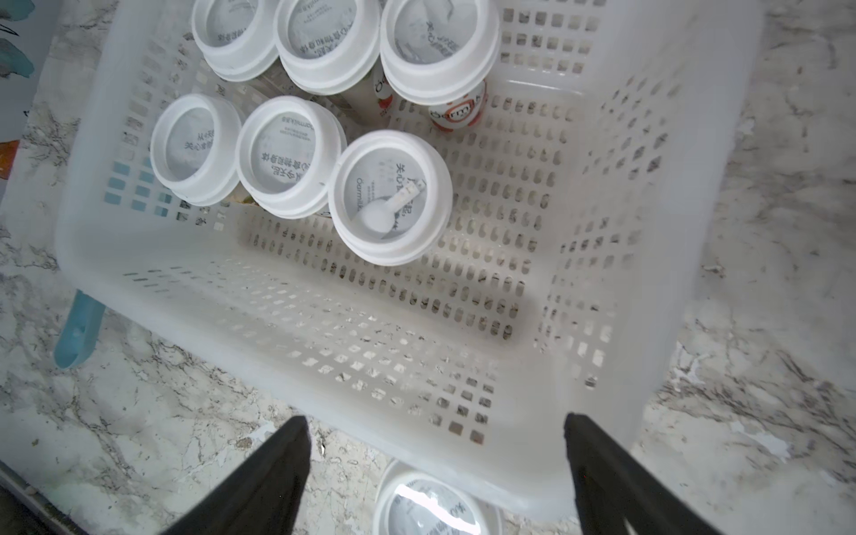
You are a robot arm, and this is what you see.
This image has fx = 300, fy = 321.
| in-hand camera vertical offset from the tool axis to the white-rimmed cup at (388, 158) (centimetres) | 6.2 up |
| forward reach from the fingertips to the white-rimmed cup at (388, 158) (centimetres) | 11.4 |
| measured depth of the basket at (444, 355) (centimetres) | 20.4 |
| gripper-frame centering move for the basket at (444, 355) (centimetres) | 0.8 right, 5.4 down |
